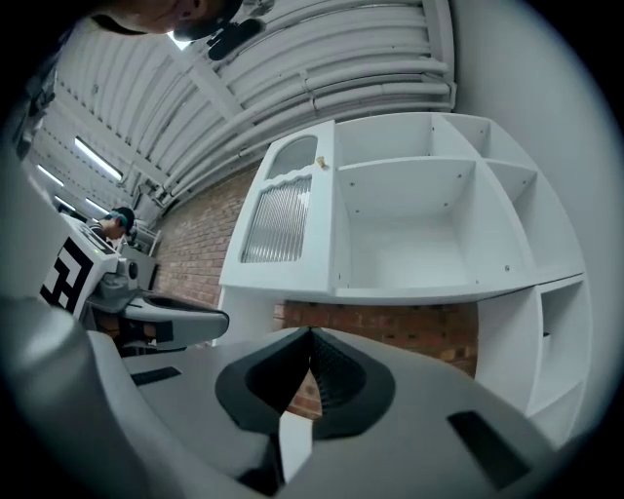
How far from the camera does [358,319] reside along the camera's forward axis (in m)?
0.491

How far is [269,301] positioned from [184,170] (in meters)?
2.026

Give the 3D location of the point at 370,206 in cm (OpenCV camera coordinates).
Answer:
(20.5, -16.5, 48.3)

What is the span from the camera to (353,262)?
0.515 metres

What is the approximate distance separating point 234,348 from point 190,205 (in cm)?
244.4

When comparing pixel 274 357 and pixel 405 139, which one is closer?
pixel 274 357

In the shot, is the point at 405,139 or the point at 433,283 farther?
the point at 405,139

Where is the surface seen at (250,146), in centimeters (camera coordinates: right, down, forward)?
(-60.9, -104.0, 118.9)

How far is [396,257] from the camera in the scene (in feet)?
1.516

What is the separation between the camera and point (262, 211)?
0.407 metres

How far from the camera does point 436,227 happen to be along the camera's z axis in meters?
0.437

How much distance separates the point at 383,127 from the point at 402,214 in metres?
0.377

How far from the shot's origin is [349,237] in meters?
0.503

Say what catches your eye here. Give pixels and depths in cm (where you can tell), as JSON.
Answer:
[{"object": "white open-shelf wall cabinet", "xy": [410, 262], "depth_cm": 43.7}, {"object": "ribbed glass pane", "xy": [284, 219]}]

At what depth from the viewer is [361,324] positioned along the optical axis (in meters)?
0.481

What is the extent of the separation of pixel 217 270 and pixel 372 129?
115.0cm

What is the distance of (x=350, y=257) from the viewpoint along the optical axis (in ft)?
1.577

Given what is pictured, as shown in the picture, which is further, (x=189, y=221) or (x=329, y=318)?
(x=189, y=221)
